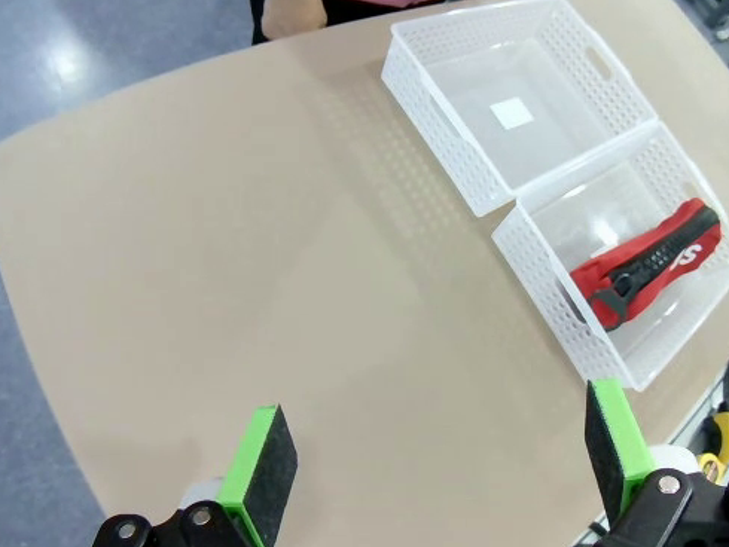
Depth-wise, of the point at <649, 314> and the point at <393, 485>, the nearer is the point at <393, 485>.
By my estimate, the point at <728, 463> is 0.636m from the camera.
Along the camera's viewing axis, the point at <467, 516> is 0.433m out.
Measured from the camera, the point at <206, 165> is 0.478m away.
